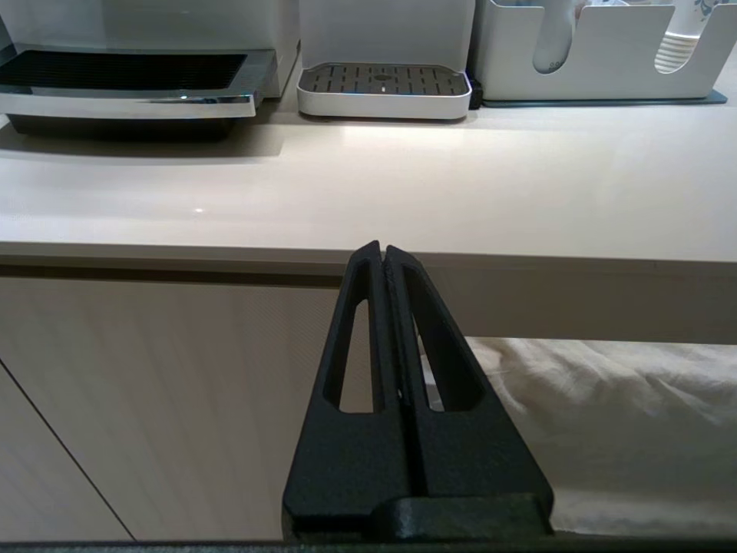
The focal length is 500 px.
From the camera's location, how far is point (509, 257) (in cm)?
38.7

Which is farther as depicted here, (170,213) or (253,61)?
(253,61)

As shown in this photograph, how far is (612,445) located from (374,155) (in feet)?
1.837

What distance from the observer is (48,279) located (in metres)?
0.394

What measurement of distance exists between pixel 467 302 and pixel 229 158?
0.261 metres

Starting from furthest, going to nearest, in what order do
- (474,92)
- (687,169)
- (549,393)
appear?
1. (549,393)
2. (474,92)
3. (687,169)

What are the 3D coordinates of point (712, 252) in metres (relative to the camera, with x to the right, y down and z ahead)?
(0.263, -0.018, 0.401)

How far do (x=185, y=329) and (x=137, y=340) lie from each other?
0.051 m

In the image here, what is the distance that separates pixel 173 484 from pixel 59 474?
150mm

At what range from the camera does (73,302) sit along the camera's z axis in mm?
412

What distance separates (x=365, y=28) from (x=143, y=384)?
458 mm

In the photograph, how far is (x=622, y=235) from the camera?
1.350 feet

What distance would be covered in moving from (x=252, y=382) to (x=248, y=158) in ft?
0.713

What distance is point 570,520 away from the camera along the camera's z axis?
73.9 cm

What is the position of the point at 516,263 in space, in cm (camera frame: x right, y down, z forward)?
(11.2, -0.9, 39.1)

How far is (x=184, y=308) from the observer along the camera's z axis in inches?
16.34

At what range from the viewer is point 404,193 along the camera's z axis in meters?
0.446

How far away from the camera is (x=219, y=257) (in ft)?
1.250

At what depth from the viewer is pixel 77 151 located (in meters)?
0.479

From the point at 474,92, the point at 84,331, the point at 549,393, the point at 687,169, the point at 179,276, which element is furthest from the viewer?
the point at 549,393

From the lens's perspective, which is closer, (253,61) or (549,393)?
(253,61)

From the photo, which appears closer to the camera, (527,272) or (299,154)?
(527,272)

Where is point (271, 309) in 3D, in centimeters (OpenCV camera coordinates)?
(-8.1, 2.8, 41.6)
